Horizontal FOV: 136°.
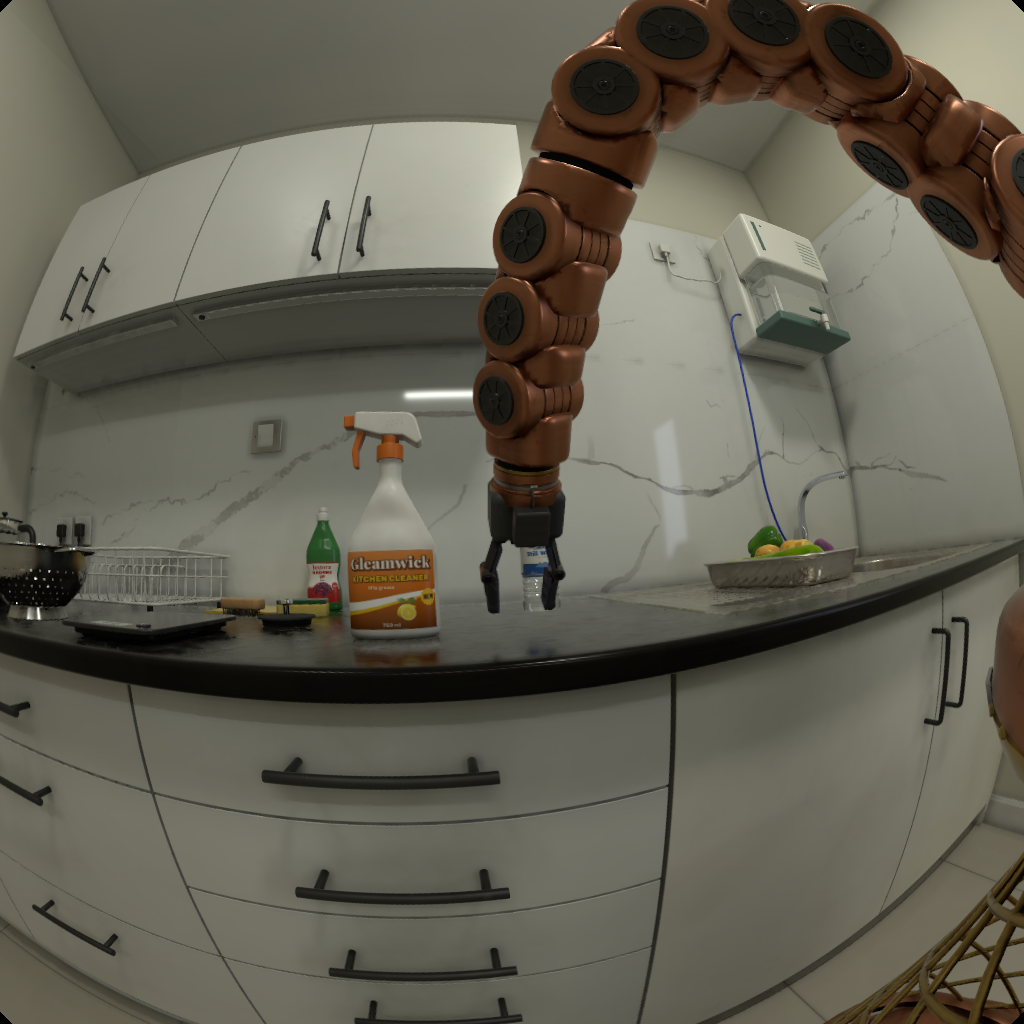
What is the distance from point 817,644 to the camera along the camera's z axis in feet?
1.322

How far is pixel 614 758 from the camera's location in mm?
354

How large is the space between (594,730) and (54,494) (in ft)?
5.314

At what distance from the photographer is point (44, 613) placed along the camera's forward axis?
1.155 ft

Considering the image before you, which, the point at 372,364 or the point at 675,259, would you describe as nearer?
the point at 372,364

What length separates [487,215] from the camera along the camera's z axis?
2.598ft

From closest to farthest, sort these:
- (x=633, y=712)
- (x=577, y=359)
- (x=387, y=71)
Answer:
(x=577, y=359), (x=633, y=712), (x=387, y=71)

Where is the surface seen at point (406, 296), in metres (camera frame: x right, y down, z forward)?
(-0.229, -0.467, 0.837)

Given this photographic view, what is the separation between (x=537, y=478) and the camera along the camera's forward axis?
0.383 meters

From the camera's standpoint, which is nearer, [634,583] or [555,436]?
[555,436]

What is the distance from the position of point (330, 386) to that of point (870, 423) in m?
1.705

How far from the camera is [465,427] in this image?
3.403 feet

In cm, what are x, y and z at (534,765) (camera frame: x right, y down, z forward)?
(2.0, 22.9, 34.4)

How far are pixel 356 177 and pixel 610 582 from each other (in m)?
1.181

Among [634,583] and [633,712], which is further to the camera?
[634,583]

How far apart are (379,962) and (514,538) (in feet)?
1.709

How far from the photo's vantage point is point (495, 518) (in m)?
0.403

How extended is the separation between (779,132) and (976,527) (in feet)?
5.873

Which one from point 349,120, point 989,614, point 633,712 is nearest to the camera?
point 633,712

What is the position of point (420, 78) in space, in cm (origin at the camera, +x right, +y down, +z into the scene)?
(-34.6, -164.0, 101.3)

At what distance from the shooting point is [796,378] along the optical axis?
4.078 feet

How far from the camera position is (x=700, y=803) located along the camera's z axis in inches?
14.05

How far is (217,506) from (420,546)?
78.4 centimetres
